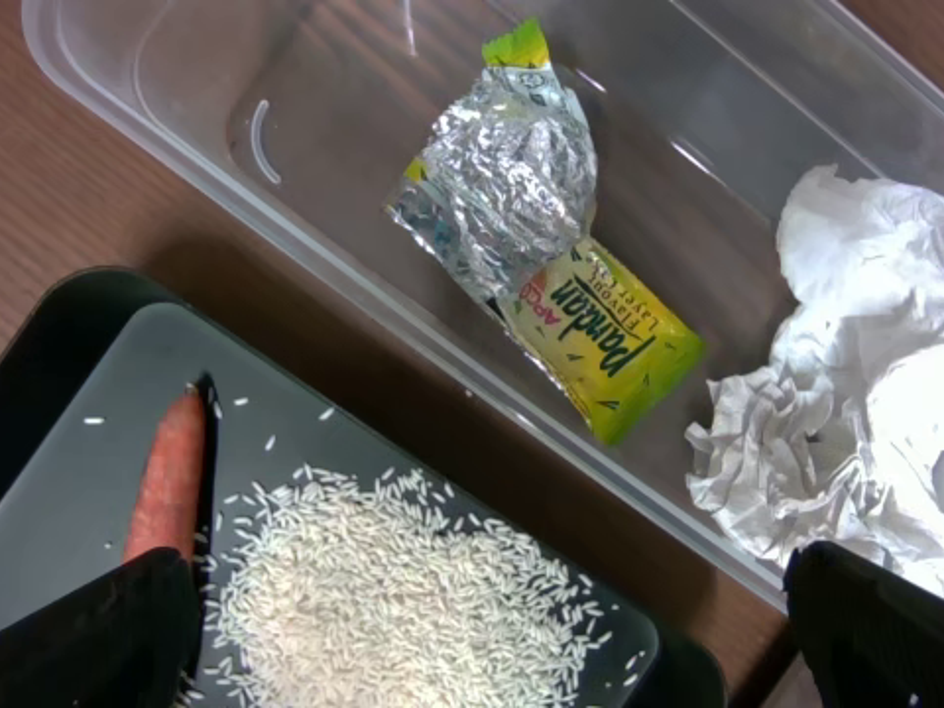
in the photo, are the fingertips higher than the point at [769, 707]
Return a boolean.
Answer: True.
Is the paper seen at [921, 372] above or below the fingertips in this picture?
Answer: In the picture, the paper seen at [921, 372] is above the fingertips.
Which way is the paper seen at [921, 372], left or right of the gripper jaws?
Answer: Easy: right.
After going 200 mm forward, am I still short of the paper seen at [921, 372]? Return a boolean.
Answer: False
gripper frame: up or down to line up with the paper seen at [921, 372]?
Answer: Move the gripper down.
